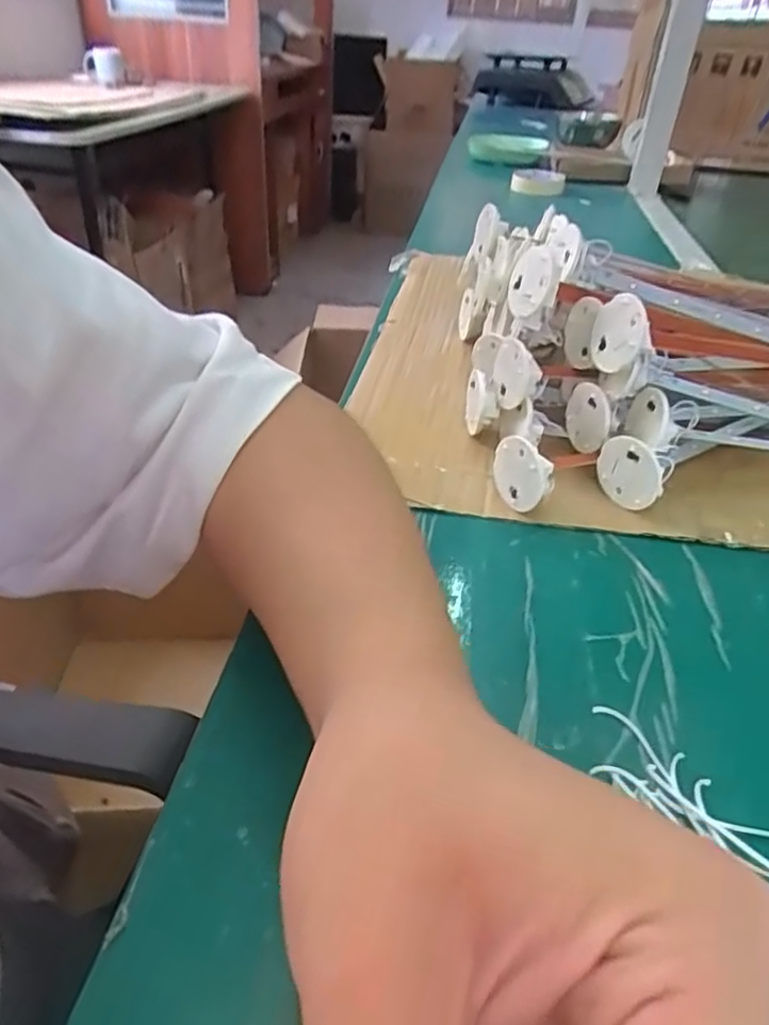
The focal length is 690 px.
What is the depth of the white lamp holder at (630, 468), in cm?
36.0
